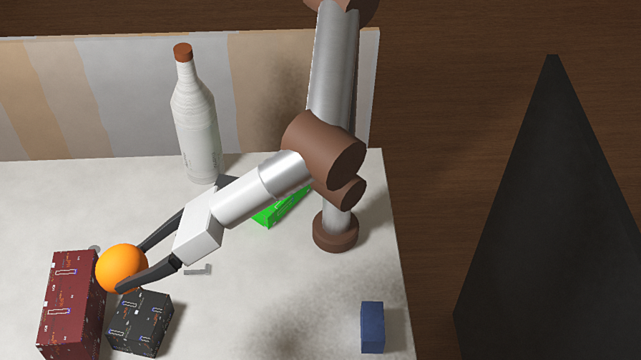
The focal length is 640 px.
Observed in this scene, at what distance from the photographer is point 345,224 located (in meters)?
1.11

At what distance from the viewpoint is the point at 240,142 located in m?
1.57

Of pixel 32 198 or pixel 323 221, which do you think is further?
pixel 32 198

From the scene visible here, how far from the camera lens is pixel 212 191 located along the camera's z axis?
76.1cm

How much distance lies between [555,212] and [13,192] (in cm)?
100.6

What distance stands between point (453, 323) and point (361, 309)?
3.121 feet

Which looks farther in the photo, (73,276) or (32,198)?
(32,198)

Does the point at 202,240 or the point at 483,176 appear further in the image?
the point at 483,176

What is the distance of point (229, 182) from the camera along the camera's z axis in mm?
1207

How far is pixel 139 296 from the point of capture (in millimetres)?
1023

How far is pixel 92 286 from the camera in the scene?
1.01 metres

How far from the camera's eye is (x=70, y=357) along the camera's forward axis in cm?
96.4

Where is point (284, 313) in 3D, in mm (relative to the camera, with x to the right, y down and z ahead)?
(-60, 223, 1069)

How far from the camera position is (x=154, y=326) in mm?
991

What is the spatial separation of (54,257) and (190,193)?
287 mm

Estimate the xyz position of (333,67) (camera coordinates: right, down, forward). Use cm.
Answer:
(1.5, -12.4, 70.8)

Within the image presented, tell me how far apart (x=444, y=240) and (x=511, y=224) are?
718 millimetres

